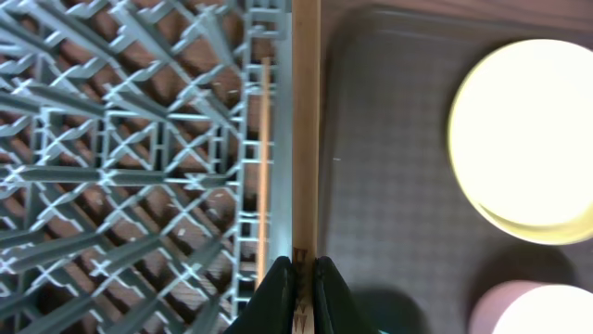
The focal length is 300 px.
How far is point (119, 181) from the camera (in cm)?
25.2
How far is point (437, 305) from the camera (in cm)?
27.9
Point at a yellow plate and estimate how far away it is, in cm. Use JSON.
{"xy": [522, 119], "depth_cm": 28.7}
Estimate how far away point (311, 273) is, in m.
0.084
